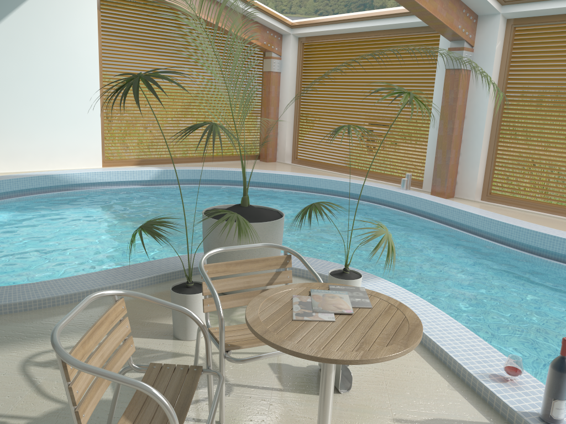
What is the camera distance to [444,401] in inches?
104

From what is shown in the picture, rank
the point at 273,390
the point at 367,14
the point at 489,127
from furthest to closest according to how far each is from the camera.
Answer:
the point at 367,14, the point at 489,127, the point at 273,390

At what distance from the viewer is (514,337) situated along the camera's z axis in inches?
159

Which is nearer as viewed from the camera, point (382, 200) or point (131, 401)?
point (131, 401)

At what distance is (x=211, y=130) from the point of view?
276 centimetres

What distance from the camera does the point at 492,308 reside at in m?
4.59

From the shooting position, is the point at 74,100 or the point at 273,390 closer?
the point at 273,390

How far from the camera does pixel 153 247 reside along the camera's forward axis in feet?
19.3

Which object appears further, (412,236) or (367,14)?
(367,14)

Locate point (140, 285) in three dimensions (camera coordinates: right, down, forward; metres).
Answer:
(-1.16, 0.59, 3.97)

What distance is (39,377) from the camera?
2681 millimetres

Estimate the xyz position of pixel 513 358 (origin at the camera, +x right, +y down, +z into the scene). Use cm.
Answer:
(130, 83, 277)

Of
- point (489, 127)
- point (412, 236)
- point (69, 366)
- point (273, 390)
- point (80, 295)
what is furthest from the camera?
point (489, 127)

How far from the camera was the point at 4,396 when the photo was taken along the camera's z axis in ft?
8.21

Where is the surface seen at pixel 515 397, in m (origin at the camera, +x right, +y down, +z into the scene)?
(1.23, 0.98, 2.59)

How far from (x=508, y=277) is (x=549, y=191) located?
10.7 ft

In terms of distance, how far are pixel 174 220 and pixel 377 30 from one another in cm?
580

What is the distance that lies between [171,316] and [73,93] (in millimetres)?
7210

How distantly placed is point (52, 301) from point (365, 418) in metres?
2.37

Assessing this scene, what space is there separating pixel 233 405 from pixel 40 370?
113 cm

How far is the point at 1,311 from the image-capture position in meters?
3.38

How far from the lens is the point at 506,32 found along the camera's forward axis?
7963 mm

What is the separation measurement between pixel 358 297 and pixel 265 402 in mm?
863
